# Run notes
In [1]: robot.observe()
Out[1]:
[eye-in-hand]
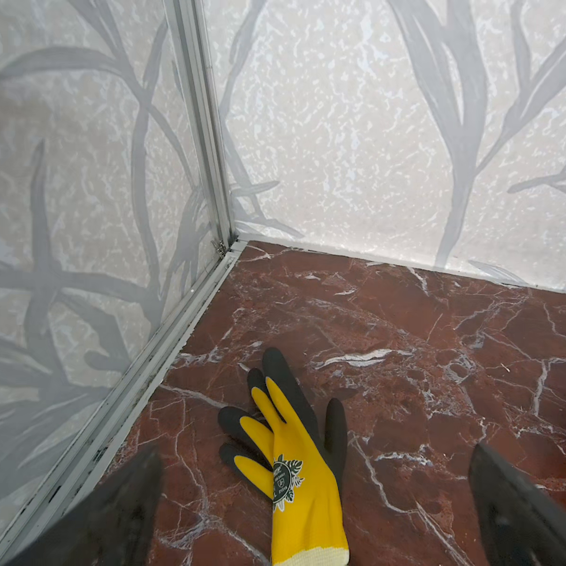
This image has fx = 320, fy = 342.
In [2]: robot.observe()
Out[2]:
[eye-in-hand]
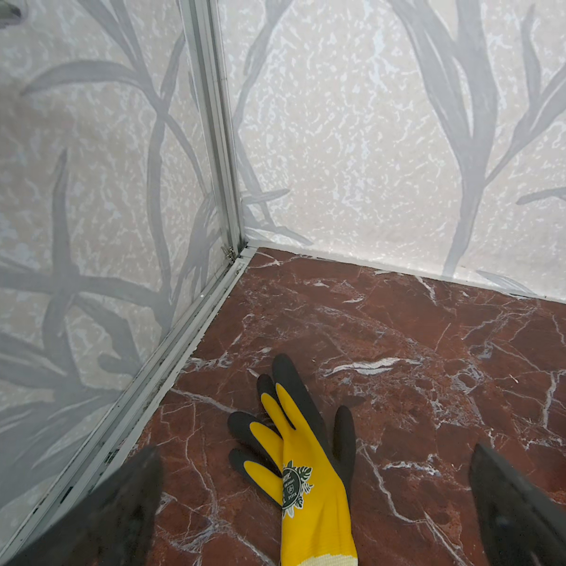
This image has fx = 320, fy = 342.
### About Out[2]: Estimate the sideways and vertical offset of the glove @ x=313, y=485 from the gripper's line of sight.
0 millimeters to the right / 169 millimeters down.

